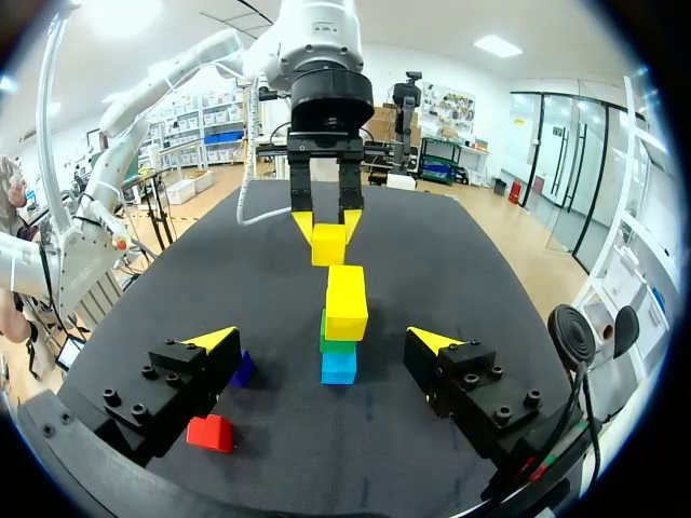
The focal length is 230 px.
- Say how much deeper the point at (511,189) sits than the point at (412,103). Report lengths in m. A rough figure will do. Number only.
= 1.4
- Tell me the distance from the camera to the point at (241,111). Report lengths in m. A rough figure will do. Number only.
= 3.6
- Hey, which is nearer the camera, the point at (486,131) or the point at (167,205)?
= point at (167,205)
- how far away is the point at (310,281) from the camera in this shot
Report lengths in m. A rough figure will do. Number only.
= 0.3
